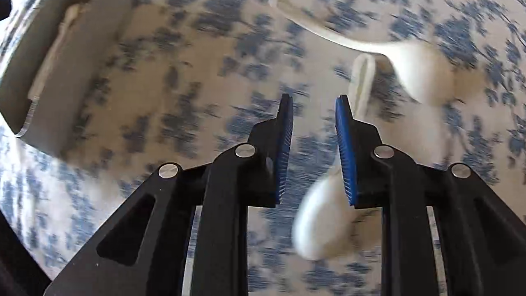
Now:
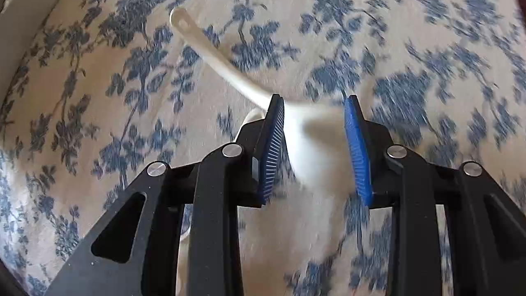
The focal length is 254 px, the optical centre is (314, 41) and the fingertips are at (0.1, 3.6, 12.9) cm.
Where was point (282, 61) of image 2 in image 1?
[367, 22]
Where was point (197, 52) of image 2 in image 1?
[301, 25]
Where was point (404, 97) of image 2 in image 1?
[457, 35]
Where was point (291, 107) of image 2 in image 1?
[386, 50]
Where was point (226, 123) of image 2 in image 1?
[342, 71]
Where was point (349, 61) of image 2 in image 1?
[412, 16]
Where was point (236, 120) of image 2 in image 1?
[350, 68]
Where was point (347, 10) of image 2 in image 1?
out of view
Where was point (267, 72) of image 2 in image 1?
[359, 31]
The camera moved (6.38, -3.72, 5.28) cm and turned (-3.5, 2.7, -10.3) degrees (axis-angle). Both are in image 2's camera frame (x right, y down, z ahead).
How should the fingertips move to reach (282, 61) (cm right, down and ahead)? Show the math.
Match in image 1: (367, 22)
Lens distortion: small
Corrected for the turn = (367, 22) rotated by (3.5, -2.7, 10.3) degrees = (359, 15)
Disparity in x = 359 - 282 = 77 px
Pixels from centre = 359 - 314 = 45 px
Depth = (focal length * move right - pixels from centre * move ahead) / disparity = (254 * 6.38 - 45 * 5.28) / 77 = (1620.52 - 237.6) / 77 = 1382.92 / 77 = 18.0 cm
Right of the camera = (x - centre x) * depth / focal length = (282 - 314) * 18.0 / 254 = -2.3 cm
Down from the camera = (y - centre y) * depth / focal length = (61 - 41) * 18.0 / 254 = 1.4 cm
Offset = (right, down, depth) - fingertips = (-2.3, 1.4, 18.0) - (0.1, 3.6, 12.9) = (-2.4, -2.2, 5.1) cm
Would the fingertips close on that exact spot? no
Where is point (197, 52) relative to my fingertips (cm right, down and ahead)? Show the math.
Match in image 1: (301, 25)
Lens distortion: too large to triangulate
Estimated depth ≈ 16.7 cm
Right of the camera ≈ -8.3 cm
Down from the camera ≈ 0.8 cm
Offset = (right, down, depth) - fingertips = (-8.3, 0.8, 16.7) - (0.1, 3.6, 12.9) = (-8.4, -2.8, 3.8) cm
Would the fingertips close on that exact spot? no
